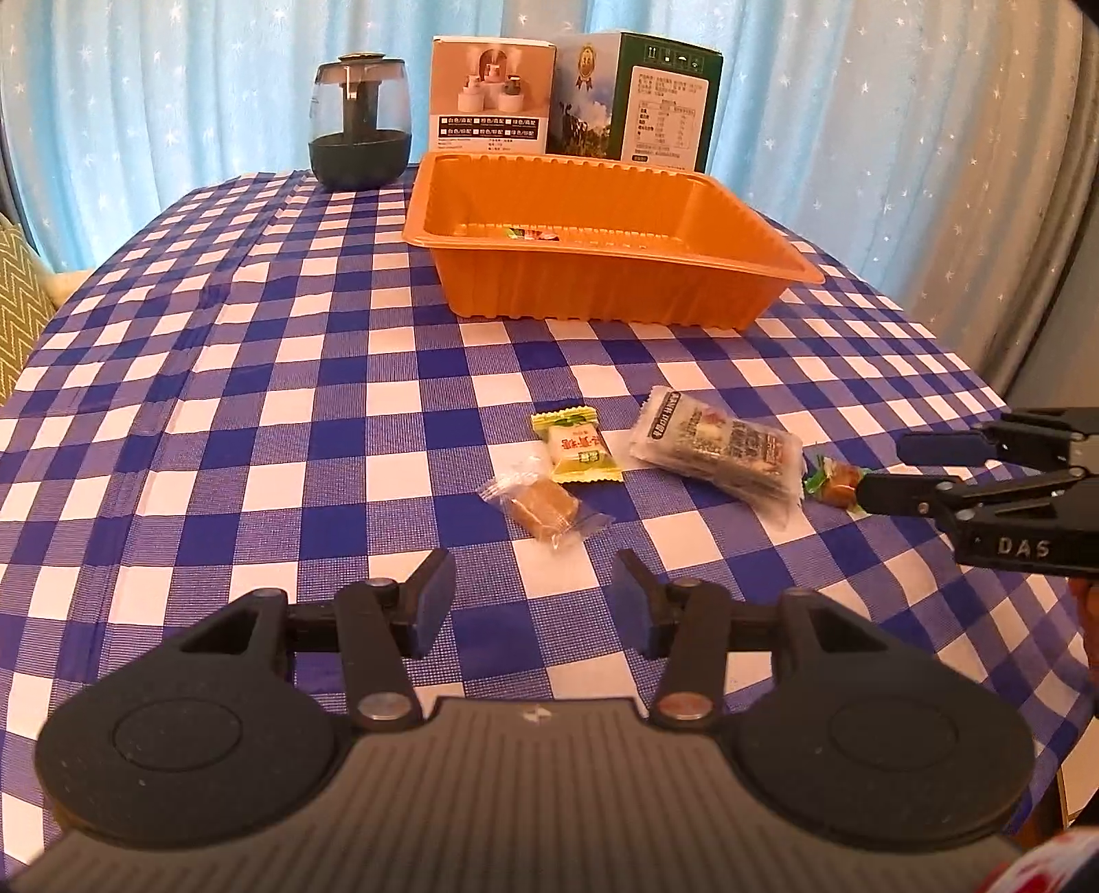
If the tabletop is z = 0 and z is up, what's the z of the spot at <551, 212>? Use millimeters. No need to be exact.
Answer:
19
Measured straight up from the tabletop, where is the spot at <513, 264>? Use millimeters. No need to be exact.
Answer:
45
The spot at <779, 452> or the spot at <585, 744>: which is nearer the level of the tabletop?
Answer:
spot at <779, 452>
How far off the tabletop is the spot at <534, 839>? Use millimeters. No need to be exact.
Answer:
112
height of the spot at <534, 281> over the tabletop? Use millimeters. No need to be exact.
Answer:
32
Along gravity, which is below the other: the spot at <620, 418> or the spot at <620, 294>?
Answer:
spot at <620, 418>
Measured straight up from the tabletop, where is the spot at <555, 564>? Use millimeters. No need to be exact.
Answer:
0
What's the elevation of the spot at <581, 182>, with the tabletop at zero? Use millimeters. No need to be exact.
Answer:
50
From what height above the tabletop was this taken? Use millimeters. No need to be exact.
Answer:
168
